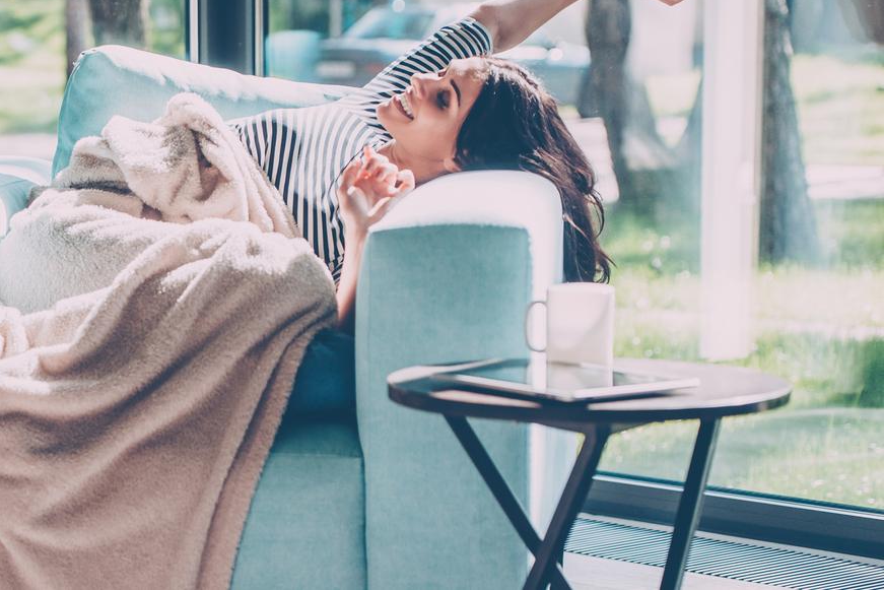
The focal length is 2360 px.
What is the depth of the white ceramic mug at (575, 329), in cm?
287.0
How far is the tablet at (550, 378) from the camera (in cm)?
279.6
